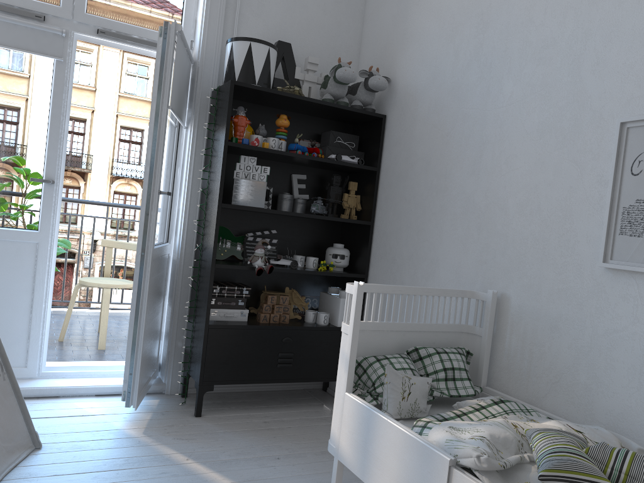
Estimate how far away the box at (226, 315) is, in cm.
299.4
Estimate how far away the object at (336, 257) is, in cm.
324.6
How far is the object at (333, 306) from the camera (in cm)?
325.9
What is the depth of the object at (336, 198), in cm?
325.7
